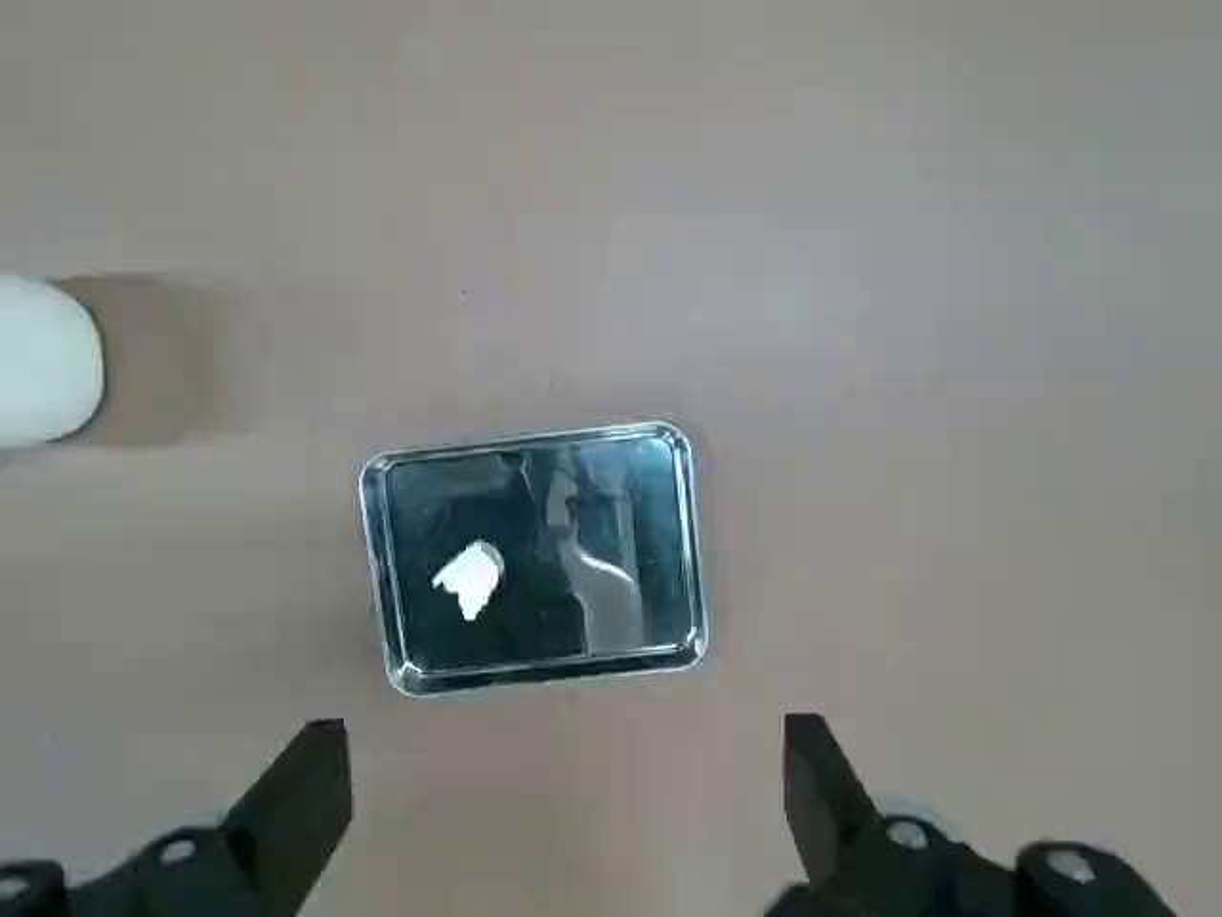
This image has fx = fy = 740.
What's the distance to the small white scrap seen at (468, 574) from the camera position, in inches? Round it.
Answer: 24 inches
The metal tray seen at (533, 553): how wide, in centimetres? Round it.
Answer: 27 centimetres
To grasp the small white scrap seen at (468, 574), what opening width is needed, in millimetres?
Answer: 51 millimetres
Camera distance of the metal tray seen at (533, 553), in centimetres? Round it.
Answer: 60 centimetres
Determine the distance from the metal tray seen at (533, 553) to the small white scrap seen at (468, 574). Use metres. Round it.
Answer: 0.06 metres
